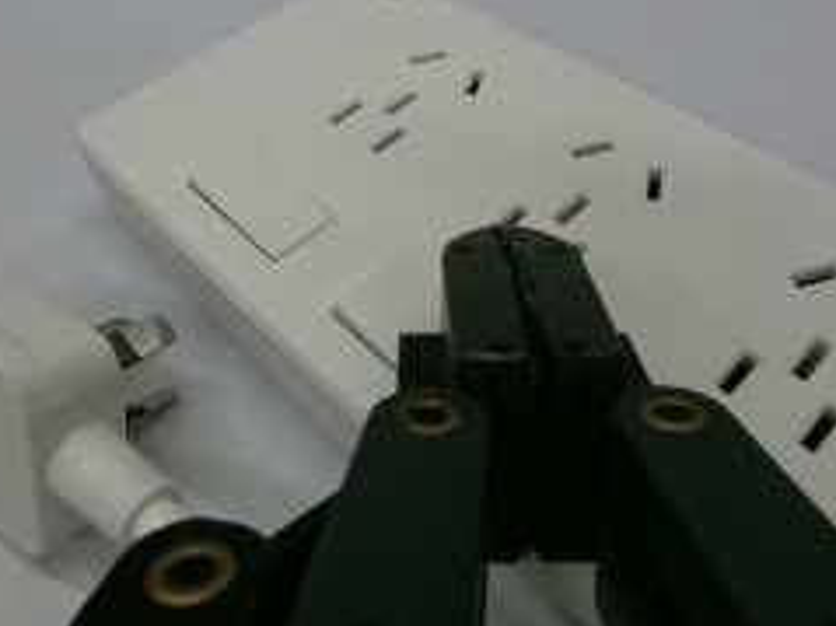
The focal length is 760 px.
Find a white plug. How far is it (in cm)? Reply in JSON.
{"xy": [12, 372], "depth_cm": 10.3}
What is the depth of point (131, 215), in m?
0.154
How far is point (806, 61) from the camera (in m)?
0.191
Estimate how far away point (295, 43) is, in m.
0.170
